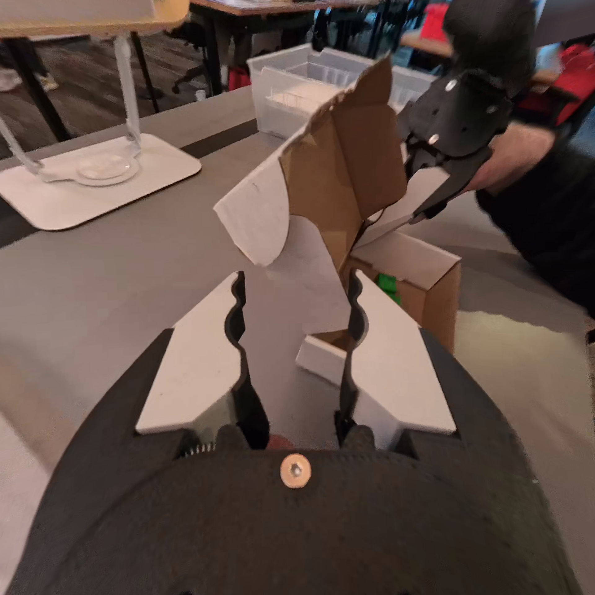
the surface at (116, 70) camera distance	275.1 cm
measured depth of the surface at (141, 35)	364.4 cm
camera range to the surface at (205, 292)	26.0 cm
